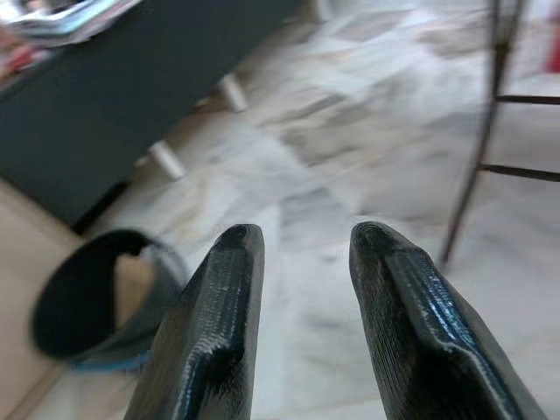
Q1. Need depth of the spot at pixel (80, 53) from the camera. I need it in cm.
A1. 84.9 centimetres

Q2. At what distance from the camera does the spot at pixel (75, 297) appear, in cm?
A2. 80.6 centimetres

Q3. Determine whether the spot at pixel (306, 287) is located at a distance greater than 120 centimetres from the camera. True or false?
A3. false

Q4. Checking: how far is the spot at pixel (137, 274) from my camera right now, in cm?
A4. 76.8 centimetres

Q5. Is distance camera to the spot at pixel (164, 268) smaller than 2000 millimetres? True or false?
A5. true

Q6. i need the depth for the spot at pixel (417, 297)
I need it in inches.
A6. 2.4 inches

